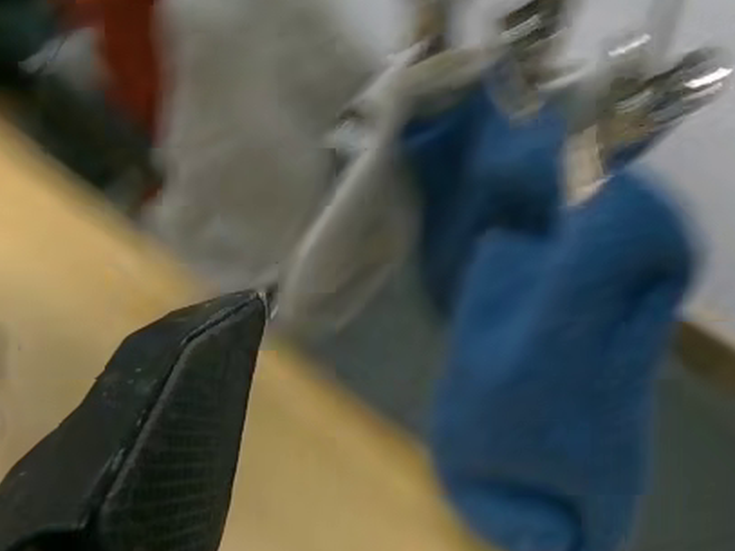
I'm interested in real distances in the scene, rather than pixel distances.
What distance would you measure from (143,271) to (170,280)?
1.6 cm

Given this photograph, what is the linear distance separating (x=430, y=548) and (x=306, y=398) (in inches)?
3.42

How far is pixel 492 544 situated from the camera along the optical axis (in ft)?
0.93

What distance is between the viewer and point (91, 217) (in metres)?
0.41

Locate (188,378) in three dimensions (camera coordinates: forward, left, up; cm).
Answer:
(8.0, 1.9, -1.1)

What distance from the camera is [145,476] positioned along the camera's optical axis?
0.226 ft

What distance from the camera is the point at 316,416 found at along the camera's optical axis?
330 millimetres

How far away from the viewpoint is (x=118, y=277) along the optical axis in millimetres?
379

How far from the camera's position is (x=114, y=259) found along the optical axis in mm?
386

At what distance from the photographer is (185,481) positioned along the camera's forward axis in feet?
0.25

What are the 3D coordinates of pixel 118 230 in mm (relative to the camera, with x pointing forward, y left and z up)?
(400, 133, 25)

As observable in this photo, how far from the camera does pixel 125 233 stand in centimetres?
40.0

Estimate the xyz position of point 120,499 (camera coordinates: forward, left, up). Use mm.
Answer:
(65, 21, -19)

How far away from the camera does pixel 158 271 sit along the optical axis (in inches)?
15.02
